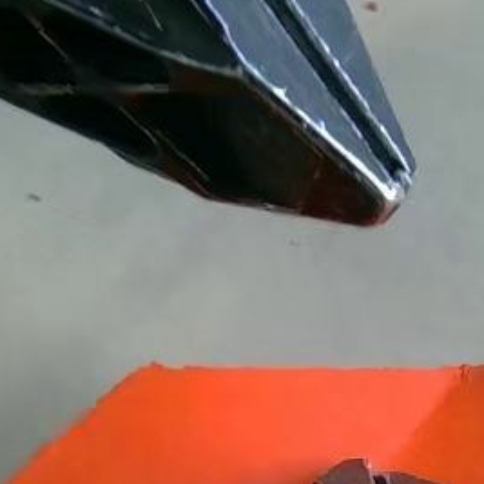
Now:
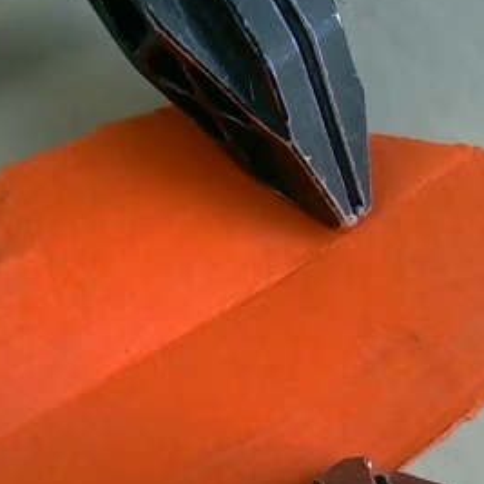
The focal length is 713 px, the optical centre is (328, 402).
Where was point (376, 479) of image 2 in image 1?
on the gripper
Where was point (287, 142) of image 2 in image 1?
moved
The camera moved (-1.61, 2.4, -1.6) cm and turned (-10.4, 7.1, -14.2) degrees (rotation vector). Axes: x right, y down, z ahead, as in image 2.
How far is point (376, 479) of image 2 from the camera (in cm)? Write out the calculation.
In image 1: it moves with the camera, so can't triangulate
Depth ≈ 9.2 cm
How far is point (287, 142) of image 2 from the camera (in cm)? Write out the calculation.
In image 1: it moved, so can't triangulate
Depth ≈ 11.2 cm
